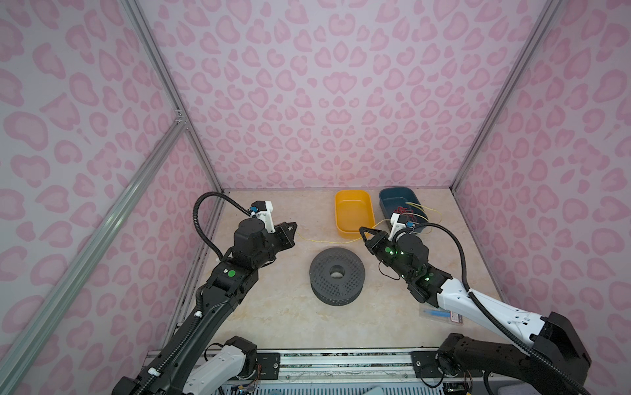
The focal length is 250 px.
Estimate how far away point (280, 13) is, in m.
0.74
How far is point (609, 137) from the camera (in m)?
0.60
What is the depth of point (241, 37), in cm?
78.1
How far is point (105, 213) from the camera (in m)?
0.64
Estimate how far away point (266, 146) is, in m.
1.08
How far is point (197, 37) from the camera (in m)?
0.78
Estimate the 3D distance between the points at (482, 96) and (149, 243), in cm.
128.1
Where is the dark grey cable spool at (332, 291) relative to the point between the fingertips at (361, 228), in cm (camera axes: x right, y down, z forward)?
-8.8, 21.8, 6.4
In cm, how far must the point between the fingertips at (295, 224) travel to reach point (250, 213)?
15.8
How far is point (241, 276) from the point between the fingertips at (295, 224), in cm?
25.8
